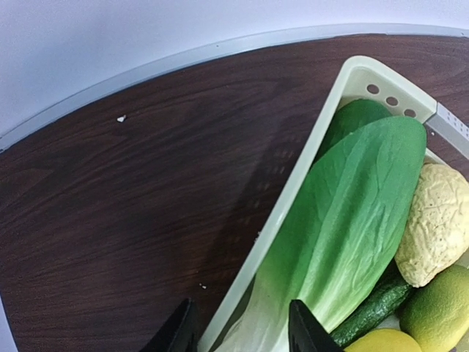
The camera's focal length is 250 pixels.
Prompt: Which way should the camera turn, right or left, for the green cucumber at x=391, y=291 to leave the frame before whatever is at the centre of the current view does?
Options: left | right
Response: left

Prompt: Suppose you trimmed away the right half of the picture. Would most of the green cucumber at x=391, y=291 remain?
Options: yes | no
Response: no

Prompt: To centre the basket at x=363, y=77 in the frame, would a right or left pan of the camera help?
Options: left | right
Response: right

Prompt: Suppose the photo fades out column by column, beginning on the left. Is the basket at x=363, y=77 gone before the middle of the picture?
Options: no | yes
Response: no

